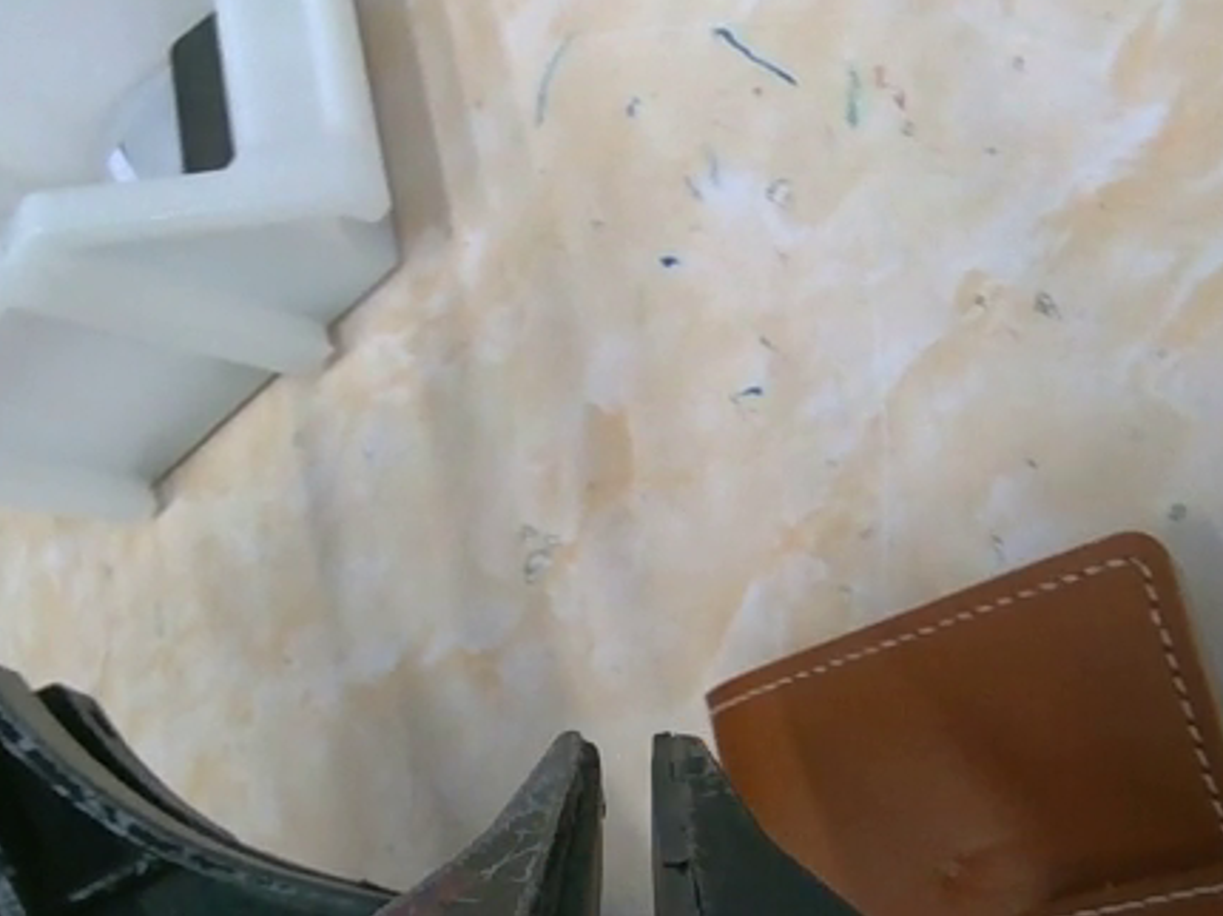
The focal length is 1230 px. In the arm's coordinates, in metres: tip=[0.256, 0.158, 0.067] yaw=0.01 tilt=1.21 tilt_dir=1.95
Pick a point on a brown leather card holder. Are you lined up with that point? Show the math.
Brown leather card holder: pixel (976, 758)
Going straight down, the gripper lands at: (822, 769)
Offset right in the picture ~ 0.024 m
Offset up in the picture ~ 0.001 m
Picture right, in the arm's axes = (cos(yaw), sin(yaw)) = (cos(0.01), sin(0.01)) = (1.000, 0.010)
Picture up, in the arm's axes = (-sin(yaw), cos(yaw)) = (-0.010, 1.000)
Move = offset right * picture right + offset up * picture up = 0.024 * (1.000, 0.010) + 0.001 * (-0.010, 1.000) = (0.024, 0.001) m
Target = tip + move = (0.256, 0.158) + (0.024, 0.001) = (0.280, 0.159) m
Length of the move = sqrt(0.024**2 + 0.001**2) = 0.024 m
Lined up (within 0.02 m)? 0.024 >= 0.02, so no
